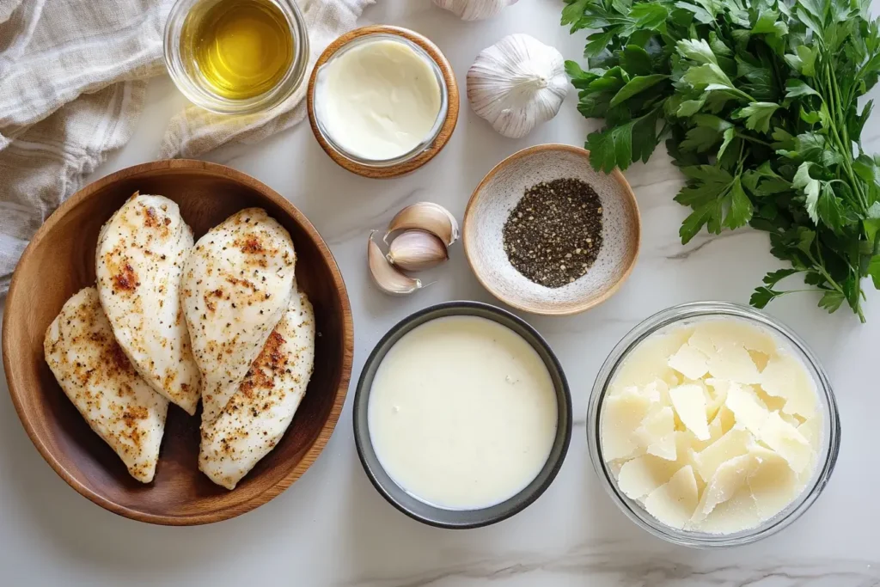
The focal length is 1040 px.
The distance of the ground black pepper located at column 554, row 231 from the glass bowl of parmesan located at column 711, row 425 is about 14.4 cm.
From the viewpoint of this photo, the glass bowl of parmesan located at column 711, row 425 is 55.7 cm away.
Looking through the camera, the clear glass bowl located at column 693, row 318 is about 57.5 cm away.
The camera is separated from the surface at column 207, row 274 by 56.5 cm.
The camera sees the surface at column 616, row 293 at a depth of 62.0 cm.
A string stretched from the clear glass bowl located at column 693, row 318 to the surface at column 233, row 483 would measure 27.1 cm.
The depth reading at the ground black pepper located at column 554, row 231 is 61.5 cm.
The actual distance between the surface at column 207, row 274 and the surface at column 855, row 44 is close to 37.0 cm.
